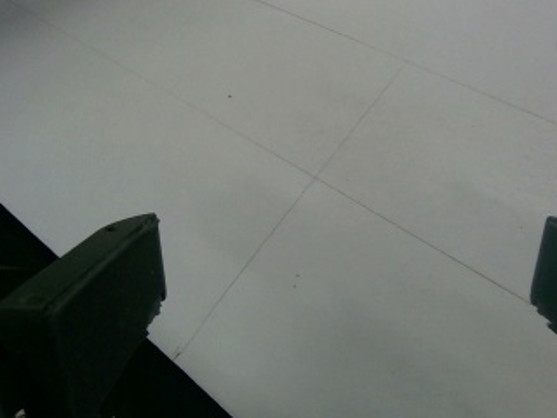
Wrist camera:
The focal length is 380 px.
[request] Can you tell how far point column 157, row 80 is from the camera in cm? Just the number.
[reply] 24.7
[request] Nearer to camera: point column 401, row 218, or point column 96, row 162?
[reply] point column 401, row 218
[request] What's the camera depth reading for point column 143, row 60 in cm? Just the number.
[reply] 25.8
[request] What's the range from the camera to point column 9, row 265 in cm? Just the number.
[reply] 21.2
[request] What's the distance to point column 161, row 166 from the camera position in cm? Just the number.
[reply] 21.9
[request] How far do you reckon point column 552, row 345 is from point column 9, row 265 in cm? Just the number.
[reply] 26.4
